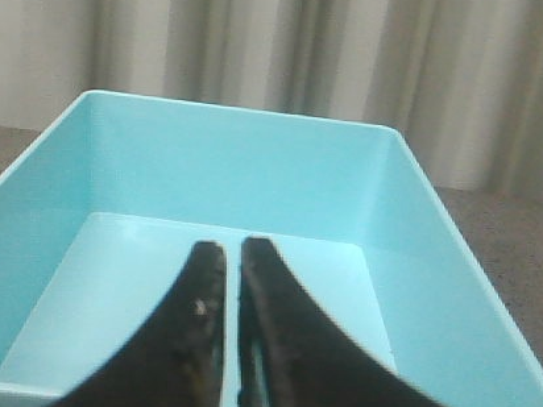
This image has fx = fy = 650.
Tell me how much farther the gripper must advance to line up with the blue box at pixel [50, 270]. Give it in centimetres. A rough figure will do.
approximately 28 centimetres
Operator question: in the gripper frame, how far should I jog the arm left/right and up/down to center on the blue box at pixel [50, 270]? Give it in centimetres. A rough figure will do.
12 centimetres left / 16 centimetres down
